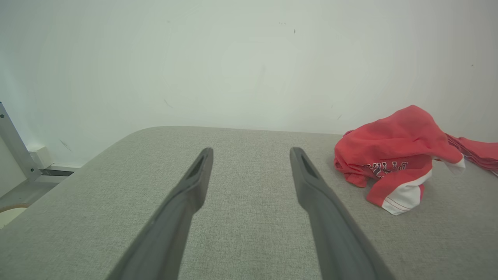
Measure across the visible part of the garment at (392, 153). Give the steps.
True size ≈ 11.9 cm
Opposite edges: (370, 123), (423, 194)
Size in the image = sqrt((423 - 370)^2 + (194 - 123)^2) = 89 px
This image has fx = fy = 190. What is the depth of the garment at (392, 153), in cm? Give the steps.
Distance from the camera = focal length * true size / size in the image = 190 * 11.9 / 89 = 25.4 cm
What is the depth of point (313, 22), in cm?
52.0
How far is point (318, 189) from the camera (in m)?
0.079
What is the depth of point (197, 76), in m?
0.594
